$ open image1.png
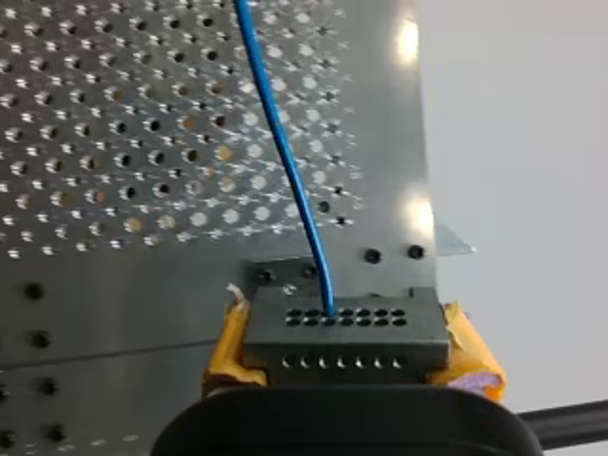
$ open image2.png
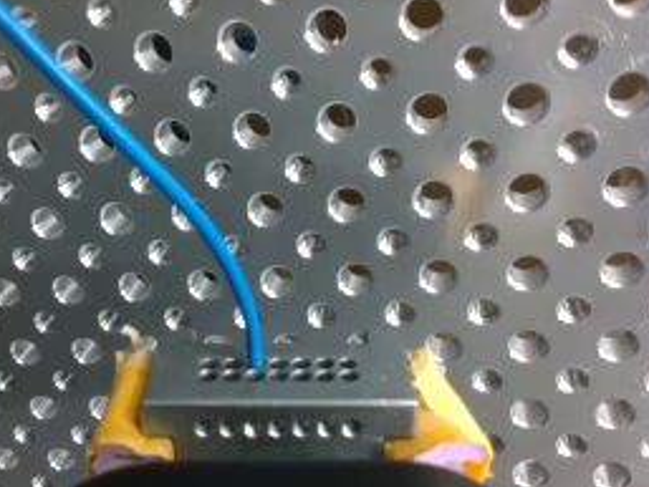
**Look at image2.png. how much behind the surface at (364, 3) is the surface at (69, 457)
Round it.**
It's 7 cm deeper.

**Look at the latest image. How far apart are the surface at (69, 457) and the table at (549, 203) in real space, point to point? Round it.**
About 16 cm.

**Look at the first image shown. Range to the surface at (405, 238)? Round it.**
Approximately 38 cm.

